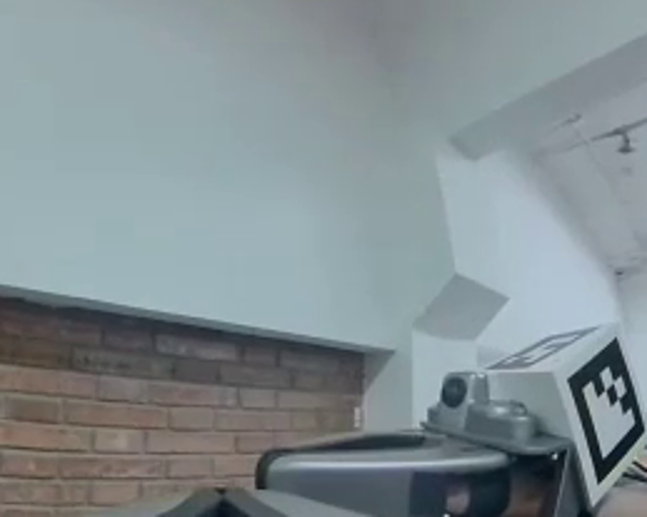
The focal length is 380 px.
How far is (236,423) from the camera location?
885mm

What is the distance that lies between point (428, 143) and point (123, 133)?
0.94m

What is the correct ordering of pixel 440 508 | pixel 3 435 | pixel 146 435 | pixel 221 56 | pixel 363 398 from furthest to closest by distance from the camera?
pixel 363 398, pixel 221 56, pixel 146 435, pixel 3 435, pixel 440 508

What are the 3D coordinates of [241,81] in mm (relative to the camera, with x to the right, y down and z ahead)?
(-218, -526, 1047)

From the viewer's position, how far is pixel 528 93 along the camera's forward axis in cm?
118.7

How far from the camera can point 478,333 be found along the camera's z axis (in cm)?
138.1

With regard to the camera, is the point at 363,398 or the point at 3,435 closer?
the point at 3,435

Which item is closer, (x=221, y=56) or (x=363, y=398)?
(x=221, y=56)

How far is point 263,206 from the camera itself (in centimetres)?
95.8

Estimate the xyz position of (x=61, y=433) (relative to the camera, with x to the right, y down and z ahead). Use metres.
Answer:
(-0.522, 0.363, 0.594)

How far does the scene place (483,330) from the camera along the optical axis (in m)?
1.39

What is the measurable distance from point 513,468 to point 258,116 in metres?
1.06

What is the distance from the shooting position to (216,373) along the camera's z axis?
886mm

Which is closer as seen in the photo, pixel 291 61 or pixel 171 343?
pixel 171 343

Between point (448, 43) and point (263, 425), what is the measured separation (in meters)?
1.53

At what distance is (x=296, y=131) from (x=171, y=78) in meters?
0.40

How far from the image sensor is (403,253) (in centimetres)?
124.9

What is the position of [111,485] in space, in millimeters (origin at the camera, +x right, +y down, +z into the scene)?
(-431, 495, 631)

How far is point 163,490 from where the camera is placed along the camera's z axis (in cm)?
70.7

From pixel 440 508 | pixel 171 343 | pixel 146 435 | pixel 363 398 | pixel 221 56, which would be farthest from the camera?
pixel 363 398

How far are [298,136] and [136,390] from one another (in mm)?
851

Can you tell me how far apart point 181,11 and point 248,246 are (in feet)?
2.51

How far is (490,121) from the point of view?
1311 millimetres
